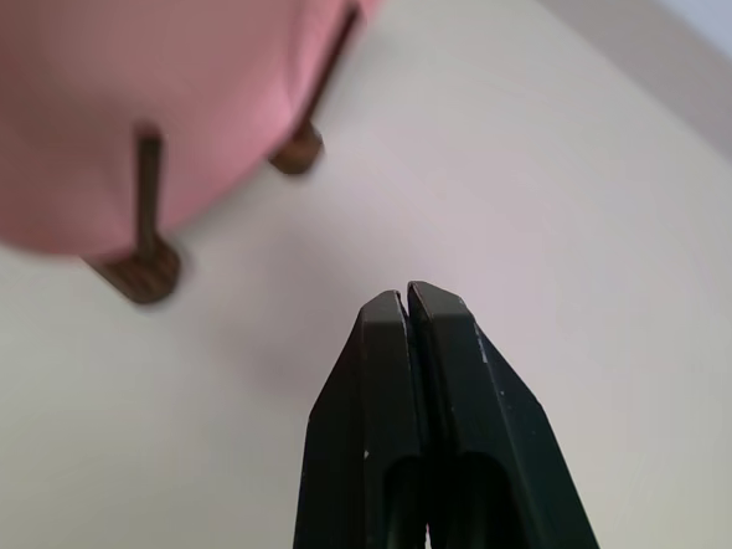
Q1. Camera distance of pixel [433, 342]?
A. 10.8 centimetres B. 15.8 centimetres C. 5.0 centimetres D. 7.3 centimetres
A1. D

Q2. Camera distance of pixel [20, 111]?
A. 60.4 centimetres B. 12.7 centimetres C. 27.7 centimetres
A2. B

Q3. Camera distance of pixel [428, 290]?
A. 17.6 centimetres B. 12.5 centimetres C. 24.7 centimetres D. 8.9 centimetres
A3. D

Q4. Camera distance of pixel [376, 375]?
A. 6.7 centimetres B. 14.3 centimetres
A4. A

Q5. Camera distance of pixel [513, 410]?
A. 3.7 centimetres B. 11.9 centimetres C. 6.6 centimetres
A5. C

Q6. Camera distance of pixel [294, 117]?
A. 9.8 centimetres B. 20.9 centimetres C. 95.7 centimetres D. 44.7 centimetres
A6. B

